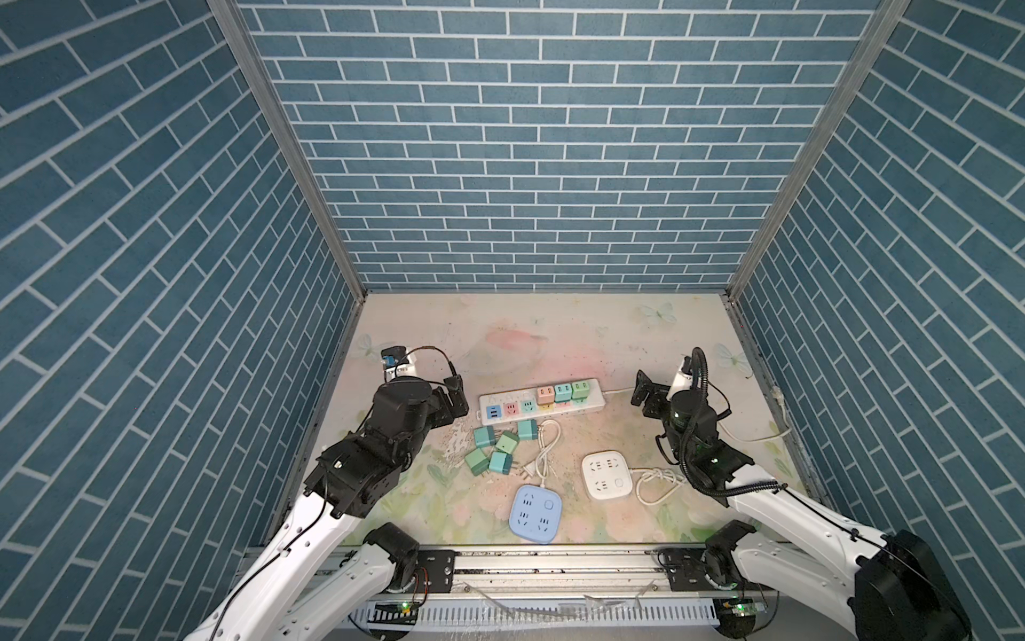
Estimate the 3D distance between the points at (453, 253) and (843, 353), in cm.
99.5
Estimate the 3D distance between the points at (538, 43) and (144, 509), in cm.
101.2
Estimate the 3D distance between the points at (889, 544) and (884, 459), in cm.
40.1
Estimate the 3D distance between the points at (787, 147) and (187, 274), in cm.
124.1
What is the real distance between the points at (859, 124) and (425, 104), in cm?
90.6
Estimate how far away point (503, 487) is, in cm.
85.7
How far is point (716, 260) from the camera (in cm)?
119.1
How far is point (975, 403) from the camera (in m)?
0.590
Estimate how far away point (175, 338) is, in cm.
61.7
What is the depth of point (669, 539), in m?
0.800
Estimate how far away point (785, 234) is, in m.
1.037
